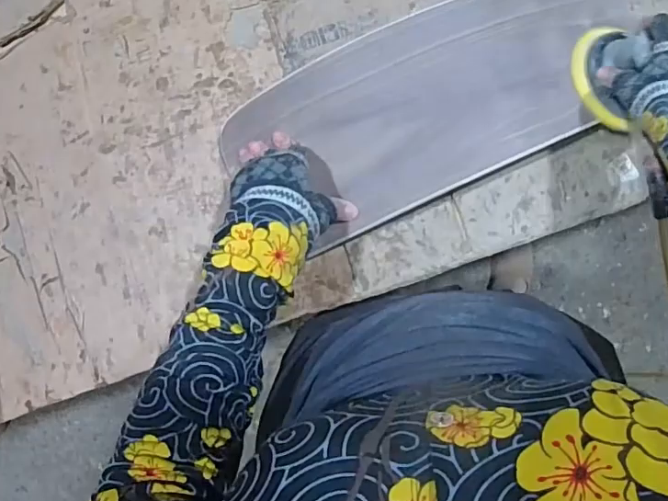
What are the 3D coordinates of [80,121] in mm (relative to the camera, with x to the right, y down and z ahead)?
(-312, -154, 625)

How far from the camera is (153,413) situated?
38.2cm

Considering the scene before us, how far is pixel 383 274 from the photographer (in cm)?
61.7

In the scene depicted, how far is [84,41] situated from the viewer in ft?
2.04

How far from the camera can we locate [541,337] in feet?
1.34

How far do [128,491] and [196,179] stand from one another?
14.72 inches

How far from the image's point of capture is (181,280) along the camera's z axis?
0.64 meters

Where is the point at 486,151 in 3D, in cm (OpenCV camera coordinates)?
(14.7, -9.8, 53.4)

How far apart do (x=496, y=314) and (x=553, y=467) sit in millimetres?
204

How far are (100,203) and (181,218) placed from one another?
10.7cm

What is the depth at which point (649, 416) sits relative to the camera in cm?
23.9

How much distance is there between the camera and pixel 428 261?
2.012 ft

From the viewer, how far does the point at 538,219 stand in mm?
602

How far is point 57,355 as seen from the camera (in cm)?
63.8

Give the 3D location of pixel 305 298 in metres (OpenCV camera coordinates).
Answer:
(-0.032, 0.053, 0.625)

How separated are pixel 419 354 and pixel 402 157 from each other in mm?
227

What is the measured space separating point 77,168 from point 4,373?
284mm
